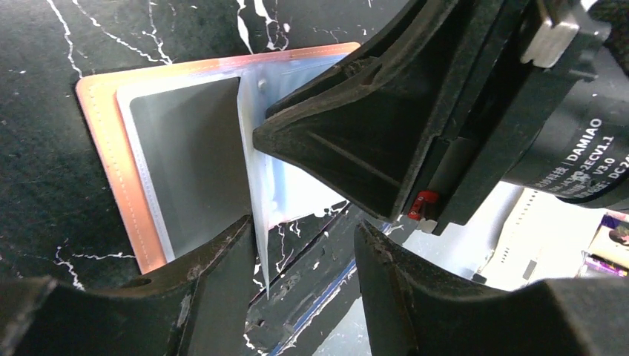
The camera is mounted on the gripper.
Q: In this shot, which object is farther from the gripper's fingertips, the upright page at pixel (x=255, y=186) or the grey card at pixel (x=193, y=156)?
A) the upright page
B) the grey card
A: B
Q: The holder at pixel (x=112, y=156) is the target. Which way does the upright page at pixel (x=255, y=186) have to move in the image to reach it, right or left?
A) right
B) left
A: B
